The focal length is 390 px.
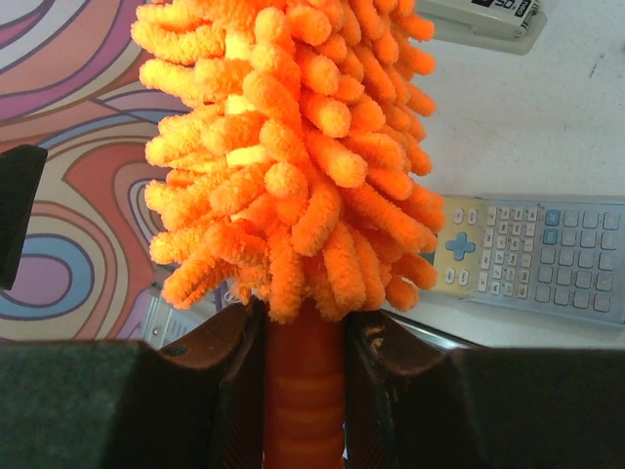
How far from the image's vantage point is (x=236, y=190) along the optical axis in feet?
0.289

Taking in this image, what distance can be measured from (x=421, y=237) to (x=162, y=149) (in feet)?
0.233

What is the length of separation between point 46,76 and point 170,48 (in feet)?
1.289

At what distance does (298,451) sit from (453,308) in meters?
0.232

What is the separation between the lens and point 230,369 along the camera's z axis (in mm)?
64

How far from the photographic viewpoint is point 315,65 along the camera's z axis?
9.0cm

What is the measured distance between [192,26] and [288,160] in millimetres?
44

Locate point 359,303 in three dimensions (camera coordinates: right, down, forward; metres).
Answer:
(0.012, 0.016, 0.095)

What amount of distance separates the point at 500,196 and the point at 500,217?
0.025m

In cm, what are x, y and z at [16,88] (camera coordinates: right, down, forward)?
(-28.7, -14.6, 37.3)

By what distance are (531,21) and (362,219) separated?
0.283 metres

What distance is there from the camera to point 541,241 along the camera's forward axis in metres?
0.263

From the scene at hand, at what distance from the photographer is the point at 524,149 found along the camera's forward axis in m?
0.293

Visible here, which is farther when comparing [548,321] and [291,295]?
[548,321]

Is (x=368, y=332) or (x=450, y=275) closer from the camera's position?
(x=368, y=332)

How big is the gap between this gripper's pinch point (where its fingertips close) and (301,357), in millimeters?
50

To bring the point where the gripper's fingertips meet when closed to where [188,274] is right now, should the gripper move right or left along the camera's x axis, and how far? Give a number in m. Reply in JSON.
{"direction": "left", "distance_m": 0.027}

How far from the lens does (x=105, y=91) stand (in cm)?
43.6

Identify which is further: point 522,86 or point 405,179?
point 522,86

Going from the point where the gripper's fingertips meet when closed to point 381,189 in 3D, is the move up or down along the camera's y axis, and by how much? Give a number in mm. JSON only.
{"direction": "up", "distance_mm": 31}

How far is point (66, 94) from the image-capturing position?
1.333 feet

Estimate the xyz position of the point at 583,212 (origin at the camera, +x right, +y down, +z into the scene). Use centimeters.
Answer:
(17.9, -1.7, 25.3)

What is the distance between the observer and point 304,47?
3.68 inches

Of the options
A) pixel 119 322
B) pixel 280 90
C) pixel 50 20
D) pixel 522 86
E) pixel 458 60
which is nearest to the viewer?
pixel 280 90

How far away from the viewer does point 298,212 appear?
9.3 centimetres

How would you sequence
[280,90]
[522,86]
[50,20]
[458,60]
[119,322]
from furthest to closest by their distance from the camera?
1. [119,322]
2. [50,20]
3. [458,60]
4. [522,86]
5. [280,90]

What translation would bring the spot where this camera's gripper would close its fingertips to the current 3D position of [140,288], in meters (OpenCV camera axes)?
(-0.229, 0.050, 0.370)
